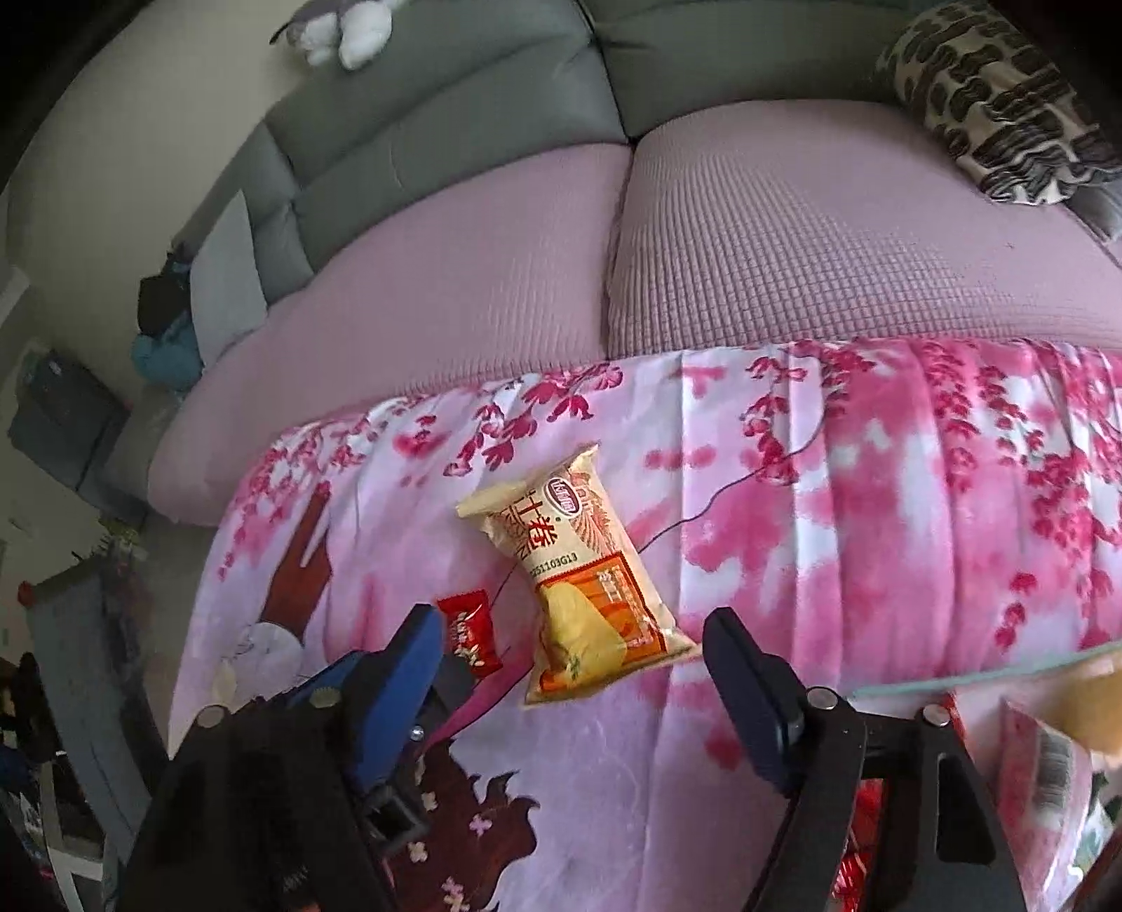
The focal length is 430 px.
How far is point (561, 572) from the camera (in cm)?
14.6
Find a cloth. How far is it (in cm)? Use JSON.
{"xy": [876, 506], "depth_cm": 13.6}
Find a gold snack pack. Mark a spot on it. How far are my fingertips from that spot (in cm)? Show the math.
Where the fingertips would meet: pixel (572, 614), depth ≈ 12.9 cm
Gold snack pack: pixel (585, 581), depth ≈ 14.6 cm
Ahead = object depth - fingertip depth = 14.6 - 12.9 = 1.7 cm
Right of the fingertips ≈ 0.5 cm
Down from the fingertips ≈ -0.7 cm
Straight-line distance = √(ahead² + right² + down²) = √(1.7² + 0.5² + (-0.7)²) = 1.9 cm
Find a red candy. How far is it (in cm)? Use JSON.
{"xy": [469, 627], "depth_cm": 17.4}
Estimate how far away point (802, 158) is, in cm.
25.9
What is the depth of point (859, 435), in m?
0.15
